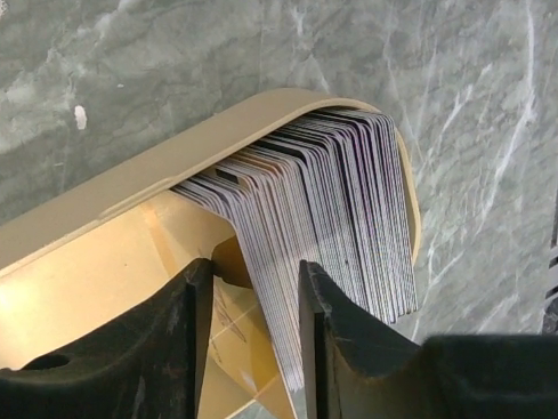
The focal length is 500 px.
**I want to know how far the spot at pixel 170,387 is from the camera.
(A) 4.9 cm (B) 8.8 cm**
(B)

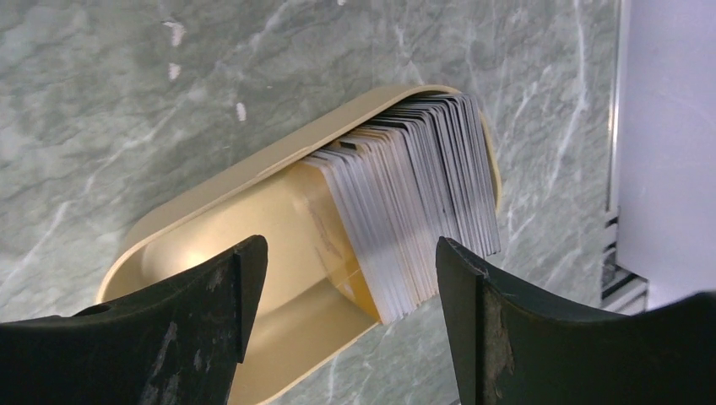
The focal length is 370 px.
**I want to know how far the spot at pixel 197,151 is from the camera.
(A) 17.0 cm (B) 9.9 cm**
(A)

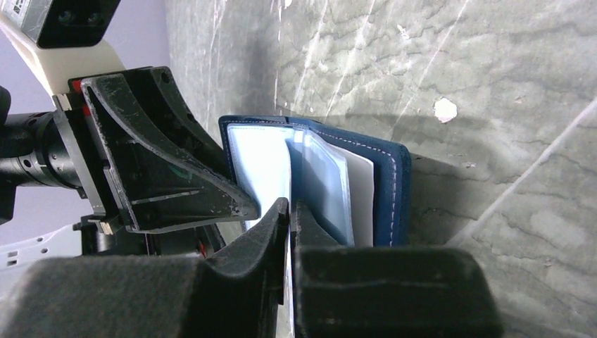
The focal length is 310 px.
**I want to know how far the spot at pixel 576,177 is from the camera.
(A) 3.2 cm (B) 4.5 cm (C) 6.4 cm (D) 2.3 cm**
(C)

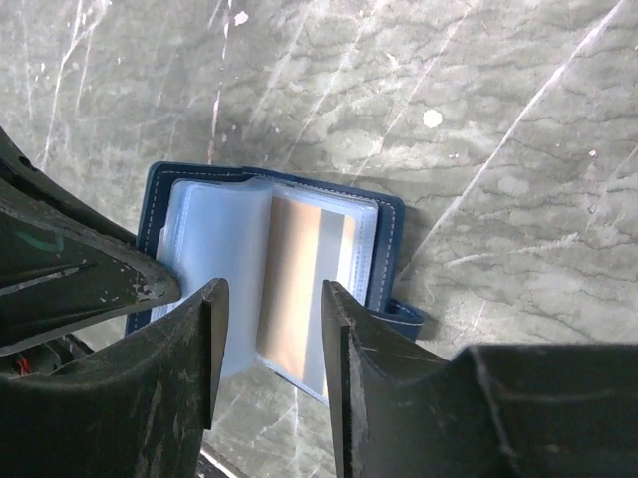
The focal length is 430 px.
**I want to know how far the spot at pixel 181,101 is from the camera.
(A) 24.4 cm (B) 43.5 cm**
(A)

